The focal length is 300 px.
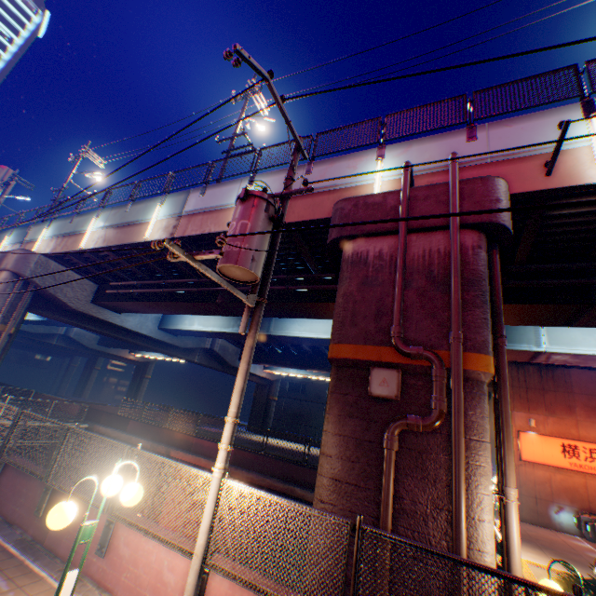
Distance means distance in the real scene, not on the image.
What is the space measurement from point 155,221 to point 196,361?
18999 millimetres

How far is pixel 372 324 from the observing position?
21.9ft

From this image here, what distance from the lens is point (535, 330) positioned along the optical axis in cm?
1345

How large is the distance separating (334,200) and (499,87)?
5.53m

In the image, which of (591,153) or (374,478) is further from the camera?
(591,153)

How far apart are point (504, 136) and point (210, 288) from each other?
41.4 ft

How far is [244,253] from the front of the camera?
17.0ft

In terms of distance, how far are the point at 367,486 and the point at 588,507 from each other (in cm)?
1903

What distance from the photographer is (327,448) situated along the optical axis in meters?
6.10

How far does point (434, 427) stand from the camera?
5453 millimetres

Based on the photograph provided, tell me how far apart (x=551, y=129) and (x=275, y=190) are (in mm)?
8027

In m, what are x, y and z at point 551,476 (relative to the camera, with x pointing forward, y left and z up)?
(16.81, -14.32, -10.06)

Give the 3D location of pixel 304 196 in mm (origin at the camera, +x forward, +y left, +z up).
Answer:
(10250, -240, 3475)

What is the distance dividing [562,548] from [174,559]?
1649 cm

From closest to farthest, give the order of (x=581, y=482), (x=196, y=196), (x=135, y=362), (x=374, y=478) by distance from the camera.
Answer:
1. (x=374, y=478)
2. (x=196, y=196)
3. (x=581, y=482)
4. (x=135, y=362)

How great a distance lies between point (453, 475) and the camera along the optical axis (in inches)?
190

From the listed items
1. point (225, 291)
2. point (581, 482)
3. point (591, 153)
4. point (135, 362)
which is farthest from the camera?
point (135, 362)

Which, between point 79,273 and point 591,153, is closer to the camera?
point 591,153

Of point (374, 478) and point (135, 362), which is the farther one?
point (135, 362)

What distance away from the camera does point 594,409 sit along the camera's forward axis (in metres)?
17.2

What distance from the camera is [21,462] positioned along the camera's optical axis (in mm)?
7203

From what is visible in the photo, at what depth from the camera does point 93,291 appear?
19531 millimetres

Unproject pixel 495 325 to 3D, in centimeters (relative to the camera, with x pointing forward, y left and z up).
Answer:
(610, -405, -56)
